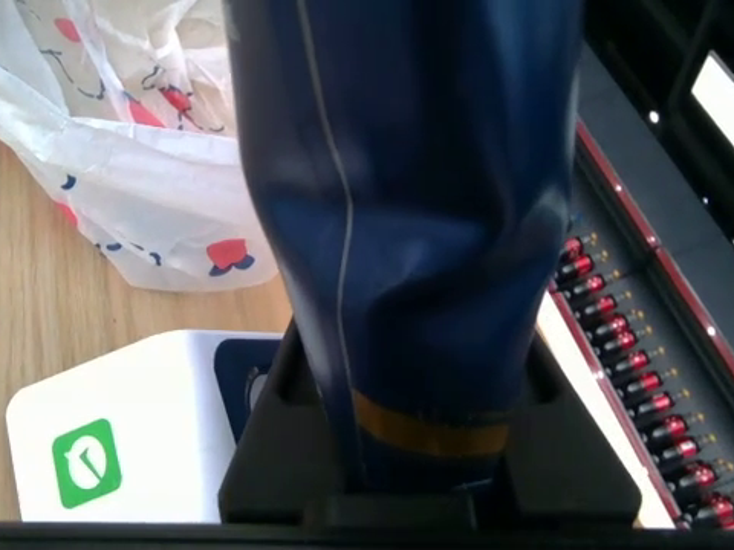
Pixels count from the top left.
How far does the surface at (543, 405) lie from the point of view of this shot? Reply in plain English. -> Looks like 7.8 centimetres.
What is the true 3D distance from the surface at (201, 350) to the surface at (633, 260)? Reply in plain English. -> Roughly 251.2 centimetres in a straight line.
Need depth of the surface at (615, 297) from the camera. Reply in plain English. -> About 225.6 centimetres from the camera.
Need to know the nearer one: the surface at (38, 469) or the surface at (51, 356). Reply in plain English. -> Should be the surface at (38, 469).
